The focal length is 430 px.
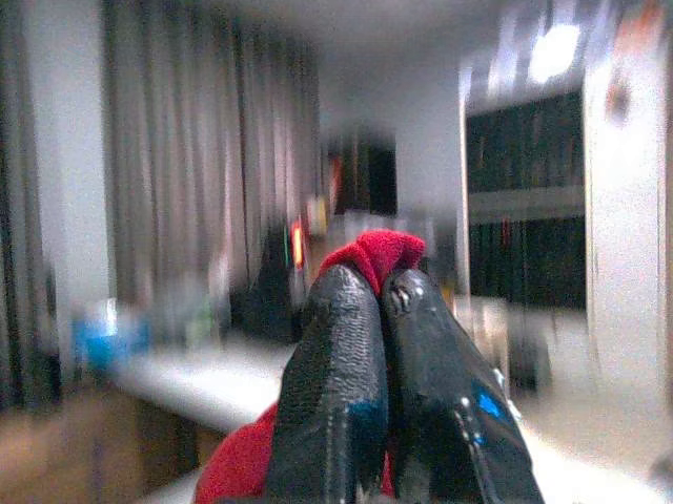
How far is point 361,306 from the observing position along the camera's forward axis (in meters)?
0.073

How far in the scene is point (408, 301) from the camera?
0.253 ft

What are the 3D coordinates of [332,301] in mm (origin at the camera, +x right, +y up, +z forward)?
(-1, -8, 74)

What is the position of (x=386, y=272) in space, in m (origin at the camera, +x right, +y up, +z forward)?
(0.010, -0.004, 0.089)

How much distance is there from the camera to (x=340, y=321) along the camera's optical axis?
0.069 metres

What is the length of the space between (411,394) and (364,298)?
0.019 metres

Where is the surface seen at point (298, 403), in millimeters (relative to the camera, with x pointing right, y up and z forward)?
(-6, -21, 60)

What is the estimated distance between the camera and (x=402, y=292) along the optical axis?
0.263ft

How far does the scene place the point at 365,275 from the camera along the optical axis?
8.6 centimetres

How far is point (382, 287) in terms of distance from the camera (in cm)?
8.5

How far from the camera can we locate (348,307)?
0.072 m

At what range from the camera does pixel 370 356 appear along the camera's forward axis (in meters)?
0.064

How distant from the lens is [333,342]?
65mm
